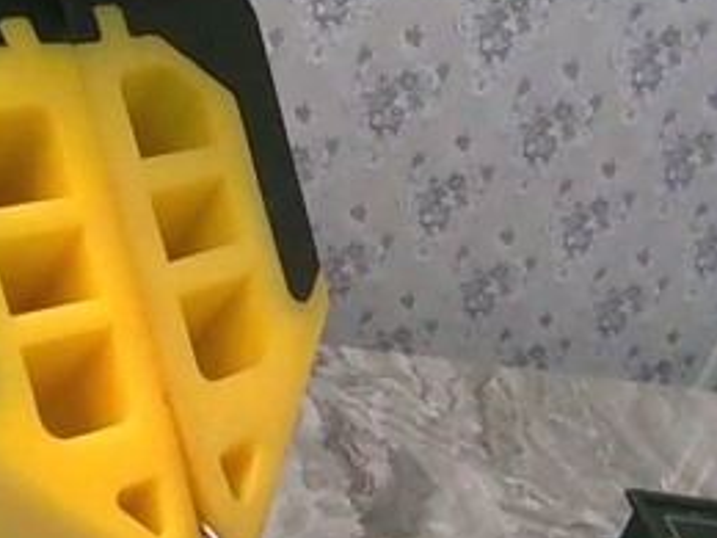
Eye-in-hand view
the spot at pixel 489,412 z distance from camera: 72.7 cm.
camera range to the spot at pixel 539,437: 71.8 cm.
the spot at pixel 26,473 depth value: 10.0 cm.
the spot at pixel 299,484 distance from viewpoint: 60.2 cm.
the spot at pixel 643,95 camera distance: 77.5 cm.
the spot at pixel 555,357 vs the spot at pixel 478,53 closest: The spot at pixel 478,53.
